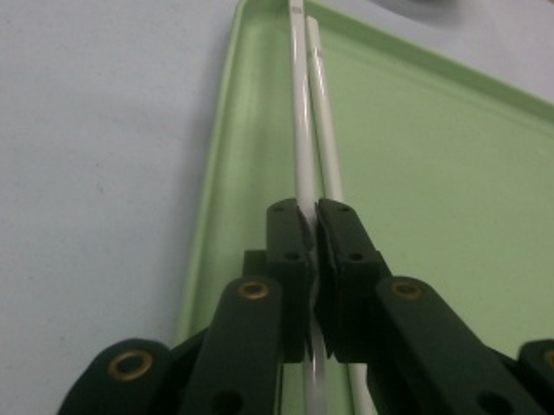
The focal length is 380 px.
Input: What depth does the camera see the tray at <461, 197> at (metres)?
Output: 0.187 m
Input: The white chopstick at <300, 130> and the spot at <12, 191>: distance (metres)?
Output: 0.093 m
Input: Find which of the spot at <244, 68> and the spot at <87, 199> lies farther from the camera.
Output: The spot at <244, 68>
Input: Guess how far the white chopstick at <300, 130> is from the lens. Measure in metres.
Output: 0.134 m
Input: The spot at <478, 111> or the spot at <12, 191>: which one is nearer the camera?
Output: The spot at <12, 191>
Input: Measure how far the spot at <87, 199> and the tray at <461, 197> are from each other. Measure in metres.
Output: 0.167 m
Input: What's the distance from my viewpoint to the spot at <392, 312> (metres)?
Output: 0.064 m
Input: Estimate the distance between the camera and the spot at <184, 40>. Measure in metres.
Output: 0.166 m
